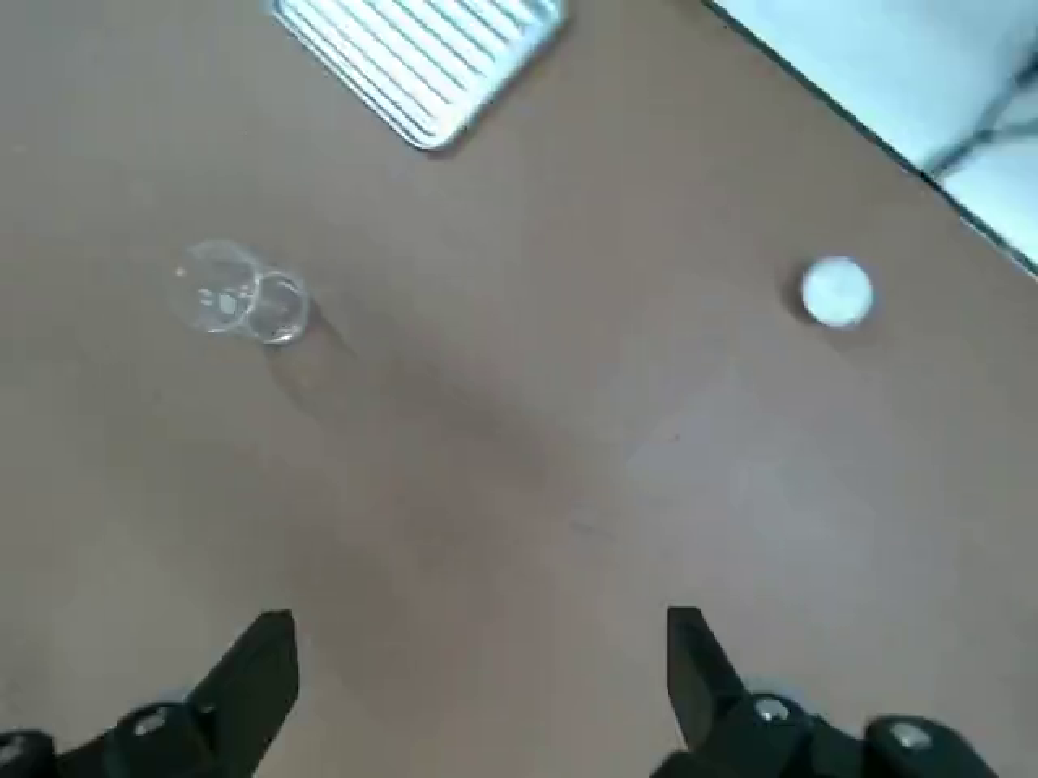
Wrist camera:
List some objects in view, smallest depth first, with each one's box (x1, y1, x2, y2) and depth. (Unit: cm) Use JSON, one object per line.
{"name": "white round cap", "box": [801, 256, 874, 329], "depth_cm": 50.4}
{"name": "clear glass", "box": [169, 240, 310, 344], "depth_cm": 55.9}
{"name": "white ribbed tray", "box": [274, 0, 566, 149], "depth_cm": 60.6}

